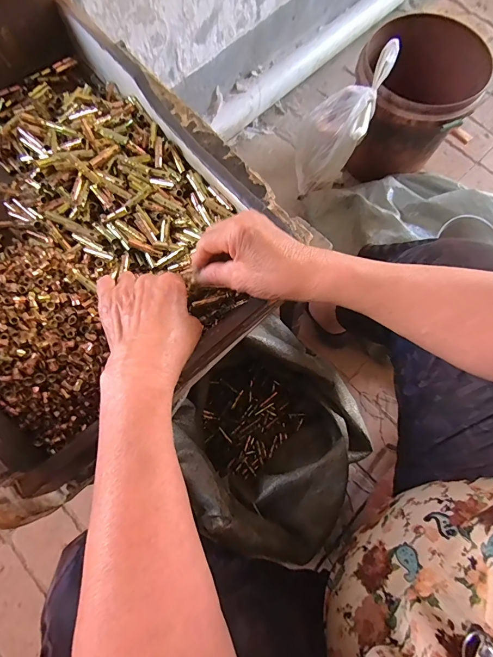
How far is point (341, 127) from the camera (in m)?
0.683
